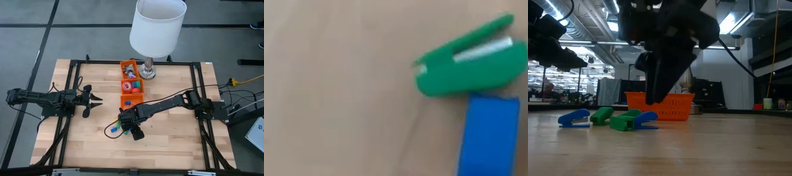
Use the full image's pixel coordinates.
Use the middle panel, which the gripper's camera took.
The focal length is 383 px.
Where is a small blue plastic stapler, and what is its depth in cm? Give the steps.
Position in the image: (488, 150)
Endpoints: (461, 146), (514, 153)
Span in pixels = sqrt((514 - 461)**2 + (153 - 146)**2) = 53 px
Real span ~ 1.8 cm
Distance = focal length * real span / span in pixels = 383 * 1.8 / 53 = 13.0 cm
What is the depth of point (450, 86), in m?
0.130
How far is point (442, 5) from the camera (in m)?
0.143
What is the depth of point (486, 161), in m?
0.125
